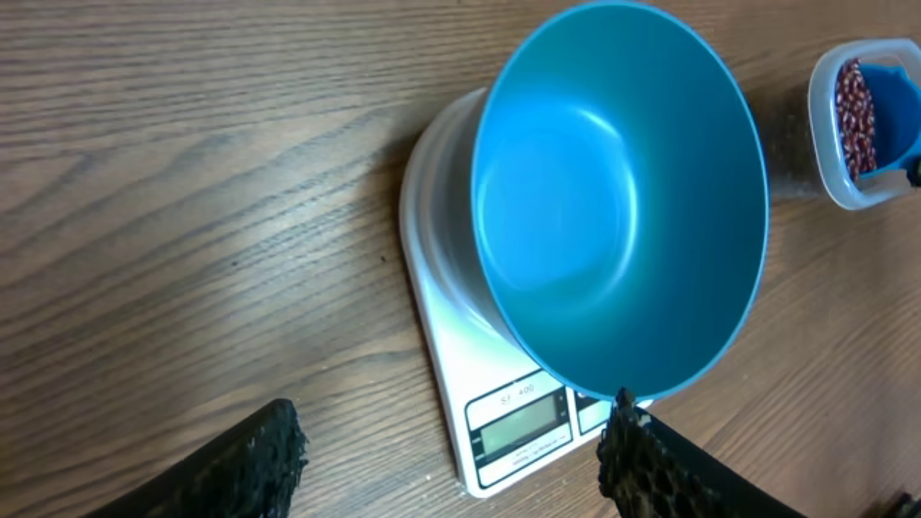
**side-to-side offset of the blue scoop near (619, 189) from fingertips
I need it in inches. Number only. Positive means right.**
+4

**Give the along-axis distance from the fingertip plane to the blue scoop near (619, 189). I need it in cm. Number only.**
19

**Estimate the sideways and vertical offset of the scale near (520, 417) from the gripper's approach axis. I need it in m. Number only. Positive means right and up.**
(+0.03, -0.13)

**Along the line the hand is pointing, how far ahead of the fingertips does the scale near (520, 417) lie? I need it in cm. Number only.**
13

